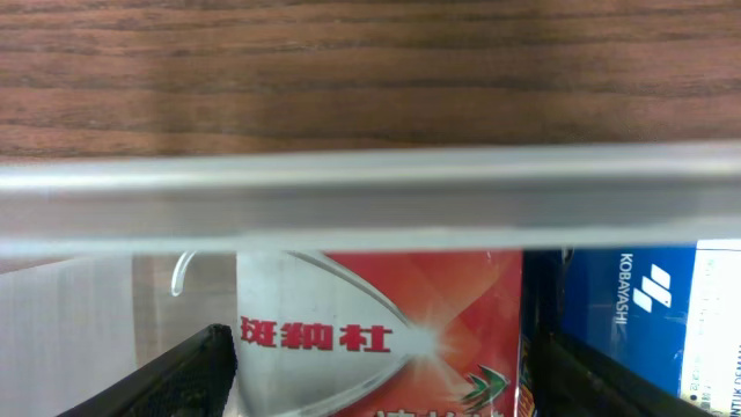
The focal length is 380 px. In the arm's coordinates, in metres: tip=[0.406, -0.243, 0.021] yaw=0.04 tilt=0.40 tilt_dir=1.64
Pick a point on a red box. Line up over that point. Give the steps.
Red box: pixel (382, 294)
Going straight down, the gripper lands at: (370, 342)
Offset right in the image: about 0.004 m
Offset up in the image: about 0.017 m
Image right, in the arm's axes = (cos(yaw), sin(yaw)) = (cos(0.04), sin(0.04)) = (0.999, 0.040)
Image up, in the arm's axes = (-sin(yaw), cos(yaw)) = (-0.040, 0.999)
Move = offset right * image right + offset up * image up = 0.004 * (0.999, 0.040) + 0.017 * (-0.040, 0.999) = (0.003, 0.017) m
Goal = tip + move = (0.406, -0.243) + (0.003, 0.017) = (0.409, -0.226) m
Distance to move = sqrt(0.003^2 + 0.017^2) = 0.017 m
Lined up already (within 0.02 m)? 0.017 < 0.02, so yes
